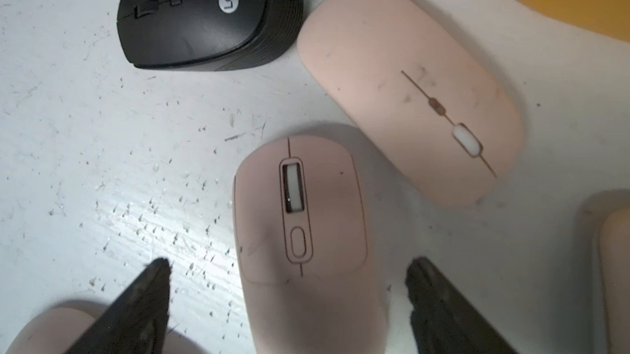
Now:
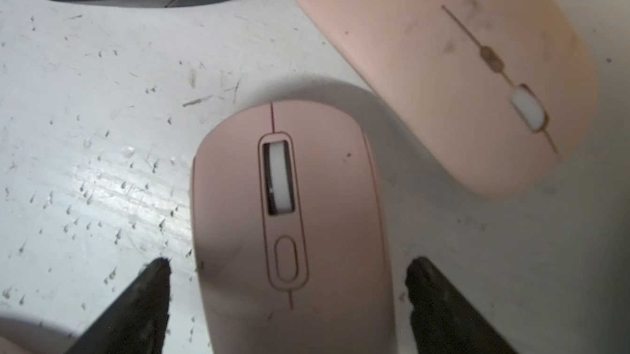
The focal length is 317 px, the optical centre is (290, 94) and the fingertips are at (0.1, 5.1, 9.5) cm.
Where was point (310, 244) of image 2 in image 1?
[315, 232]
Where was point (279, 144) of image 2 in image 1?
[294, 165]
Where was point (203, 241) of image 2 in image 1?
[241, 232]
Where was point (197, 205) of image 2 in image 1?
[237, 207]
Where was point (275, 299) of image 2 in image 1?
[291, 269]
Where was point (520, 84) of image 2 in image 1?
[459, 123]
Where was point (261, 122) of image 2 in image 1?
[281, 150]
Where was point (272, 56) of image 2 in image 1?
[289, 104]
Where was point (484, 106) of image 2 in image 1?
[434, 139]
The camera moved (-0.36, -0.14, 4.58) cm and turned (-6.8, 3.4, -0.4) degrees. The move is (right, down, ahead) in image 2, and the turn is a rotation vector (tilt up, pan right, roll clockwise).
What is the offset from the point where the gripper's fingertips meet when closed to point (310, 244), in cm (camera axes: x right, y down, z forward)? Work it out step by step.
In image 1: (315, 232)
Lens distortion: small
Corrected for the turn = (315, 232) rotated by (6.8, -3.4, 0.4) degrees = (295, 189)
Parallax in y = 189 - 244 = -55 px
Pixels from centre = 189 - 94 = 95 px
Depth = (focal length * move down - pixels from centre * move ahead) / parallax = (317 * (-0.14) - 95 * 4.58) / (-55) = (-44.38 - 435.1) / (-55) = -479.48 / (-55) = 8.7 cm
Right of the camera ~ 0.6 cm
Down from the camera ~ 3.8 cm
From the fingertips = (right, down, depth) - fingertips = (0.6, 3.8, 8.7) - (0.1, 5.1, 9.5) = (0.5, -1.3, -0.8) cm
If I closed now, would that point be between the fingertips? maybe
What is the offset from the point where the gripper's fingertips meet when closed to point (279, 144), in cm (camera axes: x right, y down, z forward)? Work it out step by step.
In image 1: (294, 165)
Lens distortion: small, but non-square pixels can throw off triangulation
Depth ~ 9.4 cm
Right of the camera = (x - centre x) * depth / focal length = (279 - 290) * 9.4 / 317 = -0.3 cm
Down from the camera = (y - centre y) * depth / focal length = (144 - 94) * 9.4 / 317 = 1.5 cm
From the fingertips = (right, down, depth) - fingertips = (-0.3, 1.5, 9.4) - (0.1, 5.1, 9.5) = (-0.4, -3.6, -0.1) cm
If I closed now, would that point be between the fingertips? no
